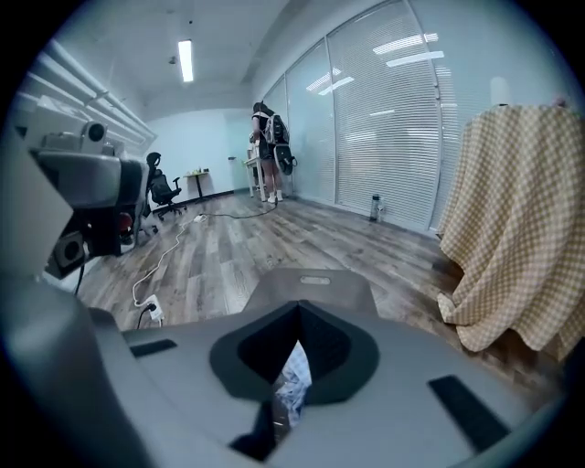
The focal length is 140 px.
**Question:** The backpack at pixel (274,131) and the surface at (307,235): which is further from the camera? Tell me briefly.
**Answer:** My answer is the backpack at pixel (274,131).

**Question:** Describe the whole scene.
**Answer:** The room has a wood-look floor, white walls and a row of glass panels with blinds on the right. A person with a backpack stands near a small table at the back, with a black office chair to the left and a checkered cloth draped over something on the right. Grey and black gripper parts fill the foreground, and a white cable with a power strip lies on the floor.

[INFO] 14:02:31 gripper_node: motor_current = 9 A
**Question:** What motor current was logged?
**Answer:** The logged motor current was 9 A.

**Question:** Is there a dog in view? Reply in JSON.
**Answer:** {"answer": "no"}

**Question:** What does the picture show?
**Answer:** A wide-angle view of a room with a wood-look floor, where a person wearing a backpack stands at the far end near a glass wall with blinds.

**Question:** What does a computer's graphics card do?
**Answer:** A graphics card processes and produces the images shown on a computer's display.

